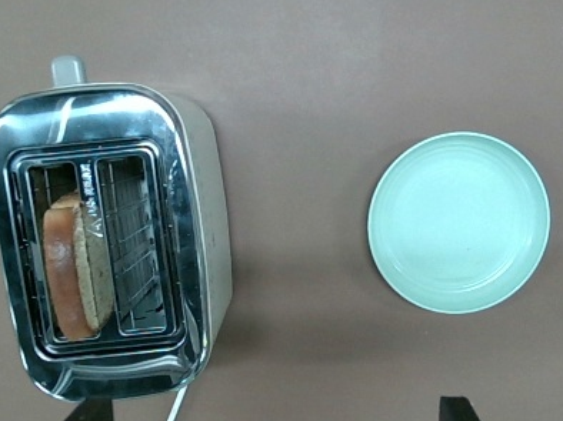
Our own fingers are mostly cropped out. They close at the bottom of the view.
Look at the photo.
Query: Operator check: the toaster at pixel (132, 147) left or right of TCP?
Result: left
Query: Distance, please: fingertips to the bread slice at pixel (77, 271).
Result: about 274 mm
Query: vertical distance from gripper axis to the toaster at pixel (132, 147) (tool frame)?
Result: 79 mm up
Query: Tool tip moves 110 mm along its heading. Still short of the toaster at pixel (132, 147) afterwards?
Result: yes
